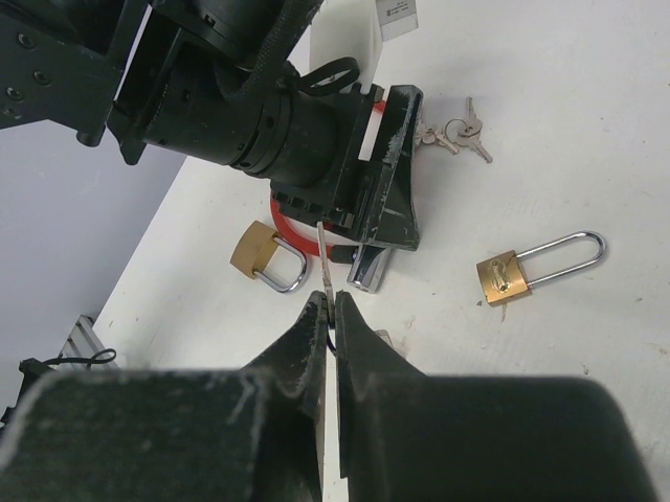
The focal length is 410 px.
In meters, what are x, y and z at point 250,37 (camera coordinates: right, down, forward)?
(-0.036, -0.092, 0.171)

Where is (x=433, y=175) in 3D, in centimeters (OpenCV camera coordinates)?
(8.1, -6.6, 34.0)

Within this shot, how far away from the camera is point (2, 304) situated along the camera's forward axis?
646 mm

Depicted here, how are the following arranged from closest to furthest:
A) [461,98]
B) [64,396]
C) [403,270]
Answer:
[64,396]
[403,270]
[461,98]

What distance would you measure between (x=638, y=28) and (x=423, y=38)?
0.202m

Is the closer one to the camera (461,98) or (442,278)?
(442,278)

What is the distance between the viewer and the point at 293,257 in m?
0.409

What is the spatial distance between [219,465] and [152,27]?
0.635ft

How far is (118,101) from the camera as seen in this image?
0.608ft

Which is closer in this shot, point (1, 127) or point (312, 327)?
point (312, 327)

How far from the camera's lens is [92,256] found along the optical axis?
719mm

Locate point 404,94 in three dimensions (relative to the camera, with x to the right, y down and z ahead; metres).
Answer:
(0.041, -0.096, 0.246)

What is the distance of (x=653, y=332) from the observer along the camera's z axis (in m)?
0.205

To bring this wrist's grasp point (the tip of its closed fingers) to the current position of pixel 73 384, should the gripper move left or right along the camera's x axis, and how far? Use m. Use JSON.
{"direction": "left", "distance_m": 0.021}

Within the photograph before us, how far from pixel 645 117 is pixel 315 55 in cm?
21.1

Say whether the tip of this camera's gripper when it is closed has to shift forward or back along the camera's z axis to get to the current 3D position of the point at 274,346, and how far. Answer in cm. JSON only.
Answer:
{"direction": "back", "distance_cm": 5.5}

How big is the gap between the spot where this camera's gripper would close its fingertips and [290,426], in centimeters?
10.4

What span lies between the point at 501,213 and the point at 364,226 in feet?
0.350

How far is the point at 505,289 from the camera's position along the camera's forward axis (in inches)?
9.87

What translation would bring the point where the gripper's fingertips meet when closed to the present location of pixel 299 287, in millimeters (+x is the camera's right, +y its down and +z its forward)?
(-33, 14, 237)

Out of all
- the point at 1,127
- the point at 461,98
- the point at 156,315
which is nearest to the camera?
the point at 1,127

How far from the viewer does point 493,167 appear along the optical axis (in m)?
0.306

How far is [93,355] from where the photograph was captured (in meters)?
0.615

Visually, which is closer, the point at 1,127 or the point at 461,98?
the point at 1,127

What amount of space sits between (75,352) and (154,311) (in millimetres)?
235

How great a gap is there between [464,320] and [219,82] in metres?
0.204

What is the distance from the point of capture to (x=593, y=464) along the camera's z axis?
1.18 inches
